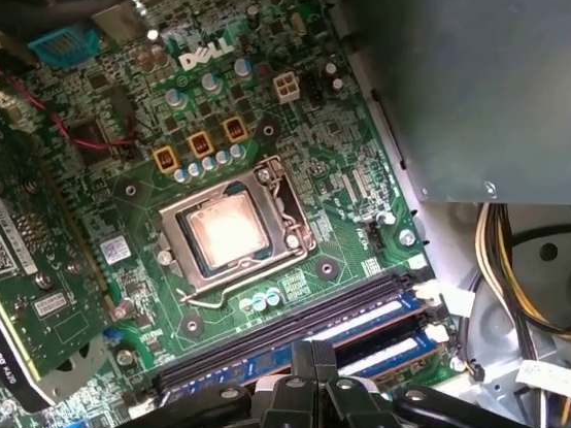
Need the closer of the bare processor socket at (228, 232) and the graphics card at (9, 278) to the camera. Tell me briefly.
It looks like the graphics card is nearer.
depth from camera for the green motherboard at (288, 134)
Tell me briefly.
Around 20.4 centimeters.
What is the Euclidean distance between the bare processor socket at (228, 232) and the green motherboard at (288, 134)? Tell me briefly.
I'd say 5.7 centimeters.
Compute the depth of the spot at pixel (527, 199) in camera coordinates. Tell me briefly.
Roughly 12.3 centimeters from the viewpoint.
Is distance camera to the spot at pixel (474, 361) smaller than 50 centimeters?
Yep.
Is the spot at pixel (553, 186) or is the spot at pixel (140, 103) the farther one from the camera? Tell me briefly.
The spot at pixel (140, 103) is the more distant one.
At what distance from the camera does the spot at pixel (421, 214) appear? Tell me briefly.
The camera is 21.7 centimeters from the spot at pixel (421, 214).
From where this photo was taken, how far away is the spot at pixel (85, 72)? Tell me briefly.
Approximately 20.1 centimeters.
